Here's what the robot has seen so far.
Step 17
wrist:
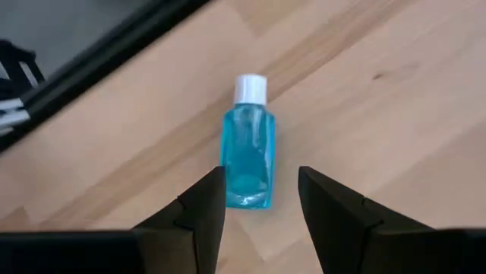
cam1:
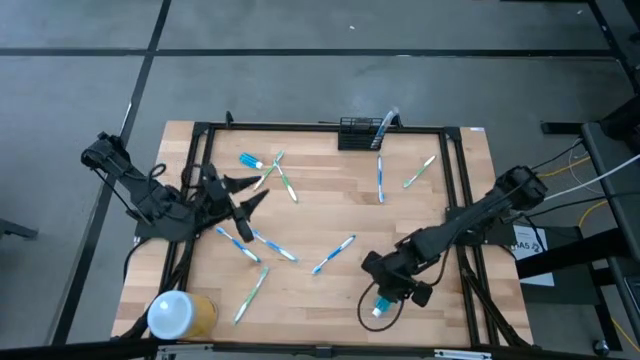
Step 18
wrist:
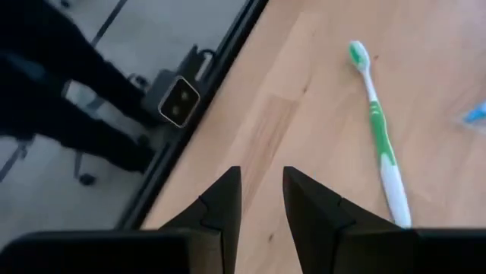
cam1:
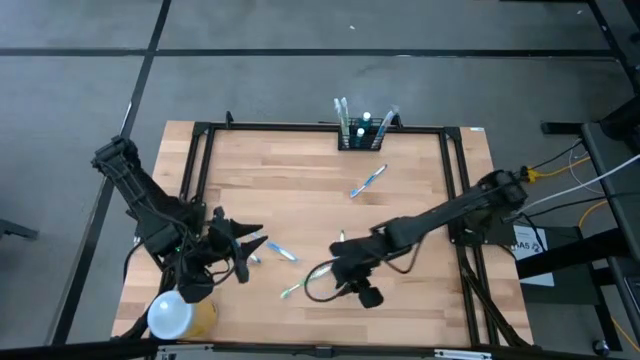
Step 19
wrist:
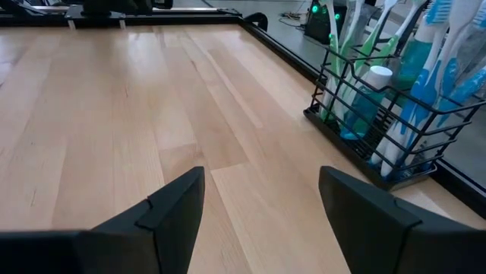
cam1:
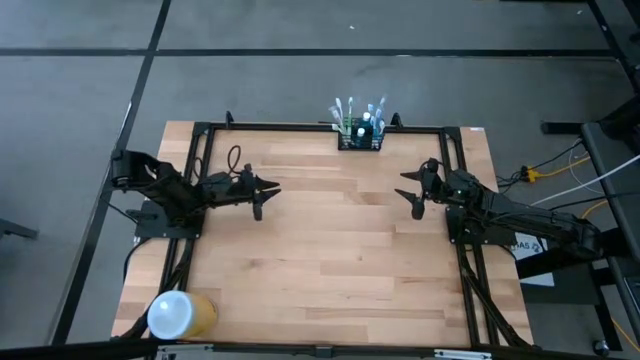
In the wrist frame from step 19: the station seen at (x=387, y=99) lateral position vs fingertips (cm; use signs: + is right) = 14.7
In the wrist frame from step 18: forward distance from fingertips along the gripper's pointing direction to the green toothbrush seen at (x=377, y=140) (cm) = 10.5
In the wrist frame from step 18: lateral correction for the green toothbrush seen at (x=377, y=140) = right
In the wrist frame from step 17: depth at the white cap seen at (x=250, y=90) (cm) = 16.8
